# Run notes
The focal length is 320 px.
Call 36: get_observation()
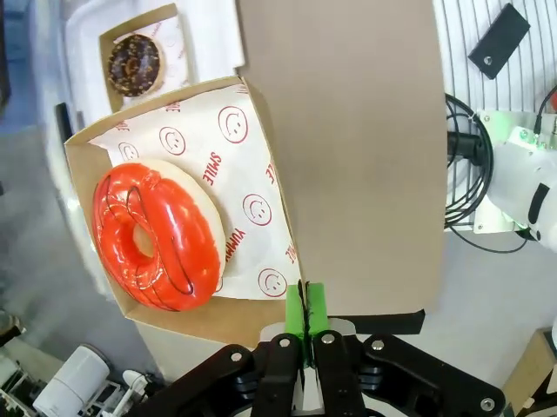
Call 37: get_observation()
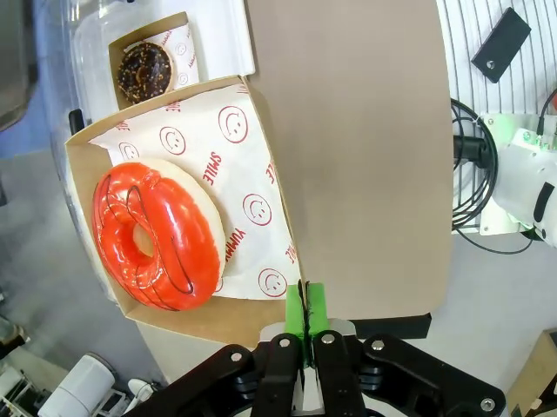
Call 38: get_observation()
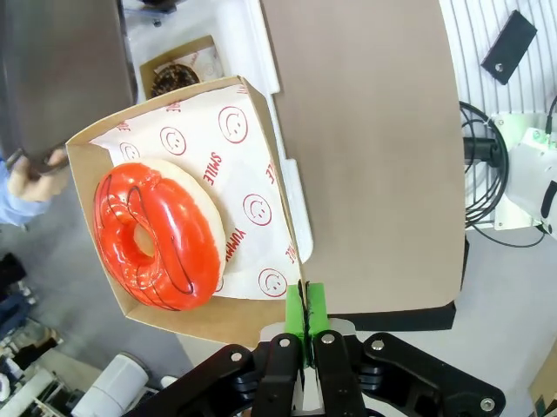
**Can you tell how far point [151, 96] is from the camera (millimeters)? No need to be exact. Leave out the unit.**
461

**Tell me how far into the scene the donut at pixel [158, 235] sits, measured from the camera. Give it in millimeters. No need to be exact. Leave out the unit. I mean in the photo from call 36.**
146

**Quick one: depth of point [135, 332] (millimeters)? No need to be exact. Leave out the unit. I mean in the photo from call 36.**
2158

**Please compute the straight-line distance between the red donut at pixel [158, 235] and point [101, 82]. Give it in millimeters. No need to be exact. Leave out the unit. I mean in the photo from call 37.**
437

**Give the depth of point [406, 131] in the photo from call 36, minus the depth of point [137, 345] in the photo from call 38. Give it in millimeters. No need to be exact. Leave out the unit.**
-2183

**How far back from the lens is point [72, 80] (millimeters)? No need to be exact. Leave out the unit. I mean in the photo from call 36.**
430

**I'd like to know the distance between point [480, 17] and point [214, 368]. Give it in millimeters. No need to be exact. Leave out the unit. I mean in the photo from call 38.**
651

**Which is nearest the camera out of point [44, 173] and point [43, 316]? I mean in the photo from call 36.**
point [44, 173]

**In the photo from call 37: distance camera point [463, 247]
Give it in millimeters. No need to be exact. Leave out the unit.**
1211

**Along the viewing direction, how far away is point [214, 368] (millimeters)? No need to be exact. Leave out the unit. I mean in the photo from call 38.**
94

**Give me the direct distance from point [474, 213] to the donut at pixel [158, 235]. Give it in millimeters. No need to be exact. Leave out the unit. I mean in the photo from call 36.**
566

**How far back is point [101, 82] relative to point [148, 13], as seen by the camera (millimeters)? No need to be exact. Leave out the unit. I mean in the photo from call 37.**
62

